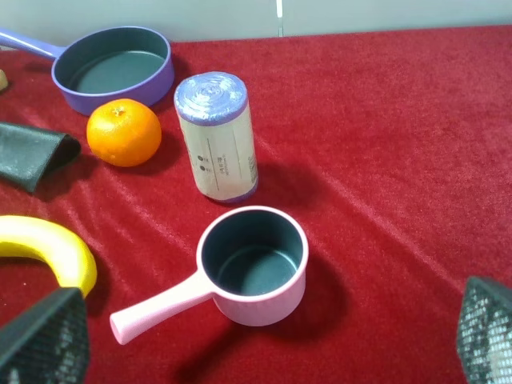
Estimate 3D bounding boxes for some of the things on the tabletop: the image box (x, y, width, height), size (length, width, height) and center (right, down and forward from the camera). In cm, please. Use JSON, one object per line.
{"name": "plastic bag roll", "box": [174, 72, 84, 130], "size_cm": [6.0, 5.7, 11.4], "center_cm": [-3.3, -4.3, 44.7]}

